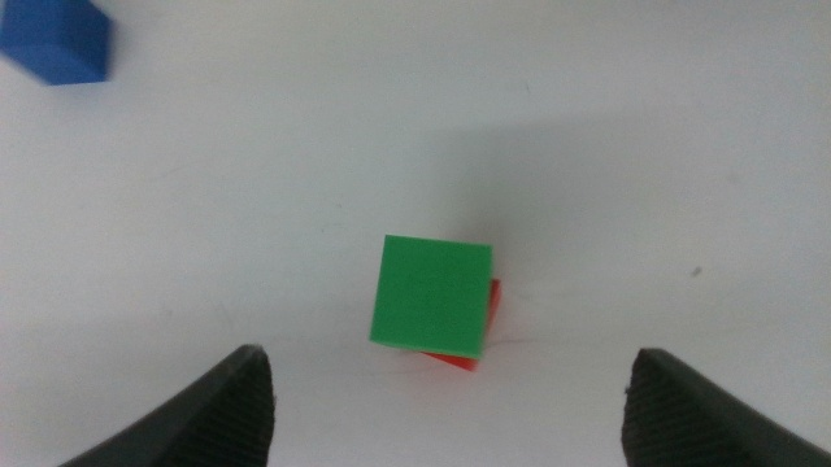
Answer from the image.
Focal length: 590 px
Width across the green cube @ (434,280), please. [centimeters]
5.0 centimeters.
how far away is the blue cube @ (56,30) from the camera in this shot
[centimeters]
38.4 centimeters.
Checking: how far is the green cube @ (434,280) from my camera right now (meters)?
0.268 meters.
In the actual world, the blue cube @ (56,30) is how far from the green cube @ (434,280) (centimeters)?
31.0 centimeters.
